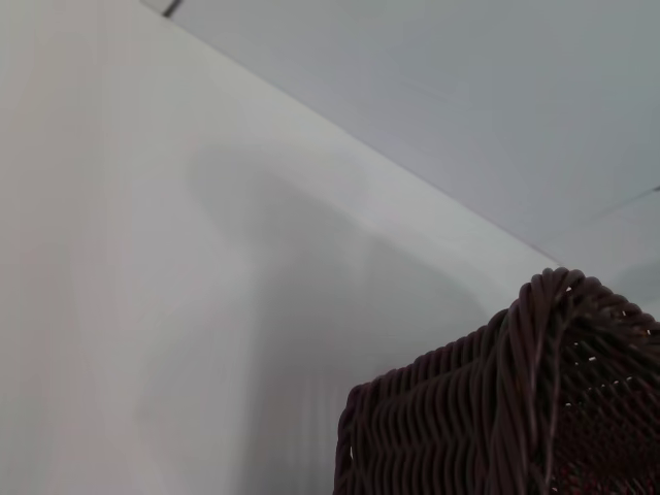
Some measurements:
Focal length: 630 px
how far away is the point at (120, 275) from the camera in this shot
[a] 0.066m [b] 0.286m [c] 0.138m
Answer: [b]
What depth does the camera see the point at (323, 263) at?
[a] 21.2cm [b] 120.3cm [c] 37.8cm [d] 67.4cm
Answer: [c]
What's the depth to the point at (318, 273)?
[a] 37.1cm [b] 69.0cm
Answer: [a]
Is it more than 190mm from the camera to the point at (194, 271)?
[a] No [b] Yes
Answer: [b]
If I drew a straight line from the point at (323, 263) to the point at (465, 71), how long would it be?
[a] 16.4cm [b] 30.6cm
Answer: [a]
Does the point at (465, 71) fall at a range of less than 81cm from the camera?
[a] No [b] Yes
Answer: [b]
